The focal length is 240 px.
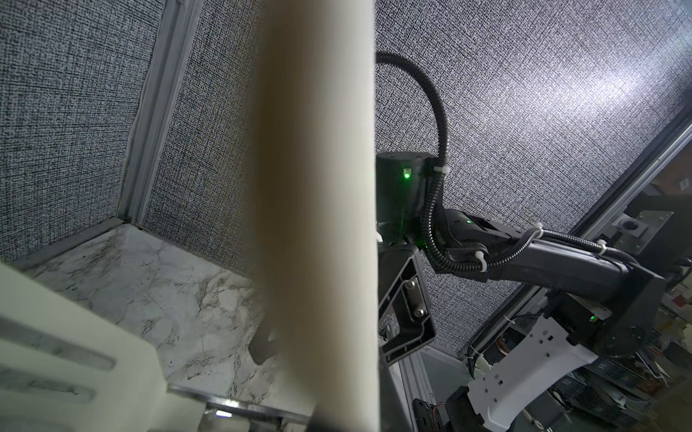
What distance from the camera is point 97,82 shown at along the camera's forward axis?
1.245 feet

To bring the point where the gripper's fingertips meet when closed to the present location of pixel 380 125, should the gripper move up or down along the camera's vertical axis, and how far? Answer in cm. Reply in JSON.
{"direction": "up", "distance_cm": 25.1}

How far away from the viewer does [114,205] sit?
0.520 metres

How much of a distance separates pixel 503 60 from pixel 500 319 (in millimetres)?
633

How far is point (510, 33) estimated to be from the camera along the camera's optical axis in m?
0.492

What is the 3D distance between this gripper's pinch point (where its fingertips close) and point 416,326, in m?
0.088

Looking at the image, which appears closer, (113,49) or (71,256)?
(113,49)

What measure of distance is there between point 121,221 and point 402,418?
0.694 meters

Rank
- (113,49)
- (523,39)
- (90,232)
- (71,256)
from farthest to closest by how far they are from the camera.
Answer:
(523,39)
(90,232)
(71,256)
(113,49)

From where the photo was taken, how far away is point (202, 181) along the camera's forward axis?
557 mm

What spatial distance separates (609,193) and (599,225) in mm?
83

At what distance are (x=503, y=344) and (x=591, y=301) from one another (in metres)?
0.481

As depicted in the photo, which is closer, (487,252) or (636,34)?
(487,252)

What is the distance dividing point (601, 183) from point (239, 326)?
917mm

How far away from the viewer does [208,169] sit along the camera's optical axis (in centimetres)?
54.8

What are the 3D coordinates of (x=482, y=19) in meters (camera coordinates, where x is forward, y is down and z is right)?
(0.481, -0.378, 0.251)

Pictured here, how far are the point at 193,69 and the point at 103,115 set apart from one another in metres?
0.171

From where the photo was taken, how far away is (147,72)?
45.2 cm

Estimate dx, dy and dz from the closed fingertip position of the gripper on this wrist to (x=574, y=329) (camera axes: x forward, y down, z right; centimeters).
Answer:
(24.9, 9.3, 31.1)

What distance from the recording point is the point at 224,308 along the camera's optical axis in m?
0.479

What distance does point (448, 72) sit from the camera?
1.677 feet

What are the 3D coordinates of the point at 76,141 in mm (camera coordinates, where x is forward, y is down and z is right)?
(390, -121, -454)

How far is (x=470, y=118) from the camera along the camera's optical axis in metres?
0.546

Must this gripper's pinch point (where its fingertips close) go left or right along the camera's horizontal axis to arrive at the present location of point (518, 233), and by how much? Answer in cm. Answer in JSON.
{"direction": "right", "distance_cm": 19.5}

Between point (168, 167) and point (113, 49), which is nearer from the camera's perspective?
point (113, 49)

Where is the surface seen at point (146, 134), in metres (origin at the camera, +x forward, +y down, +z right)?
(0.492, -0.166, -0.430)

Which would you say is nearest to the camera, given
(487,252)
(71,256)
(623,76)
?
(487,252)
